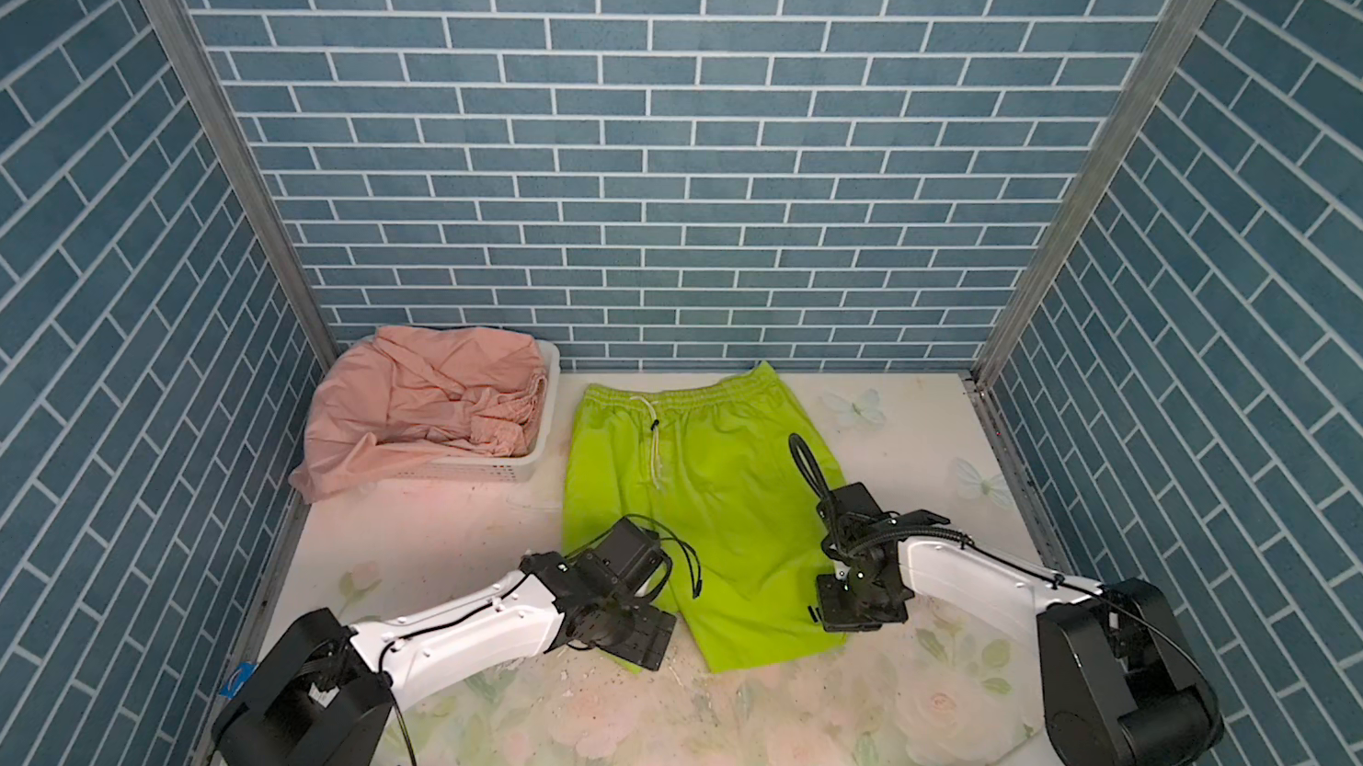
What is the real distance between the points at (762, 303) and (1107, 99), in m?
0.540
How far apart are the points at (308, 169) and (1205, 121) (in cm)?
117.2
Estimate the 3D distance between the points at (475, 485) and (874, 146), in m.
0.778
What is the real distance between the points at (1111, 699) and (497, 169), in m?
0.935
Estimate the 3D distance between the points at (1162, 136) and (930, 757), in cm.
84.0
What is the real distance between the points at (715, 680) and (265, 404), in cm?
78.6
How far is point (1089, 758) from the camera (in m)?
0.468
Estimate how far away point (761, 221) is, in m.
1.043
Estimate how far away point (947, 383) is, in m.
1.247
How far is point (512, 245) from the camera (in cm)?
107.9
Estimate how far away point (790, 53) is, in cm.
85.7
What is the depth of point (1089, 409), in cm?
99.6
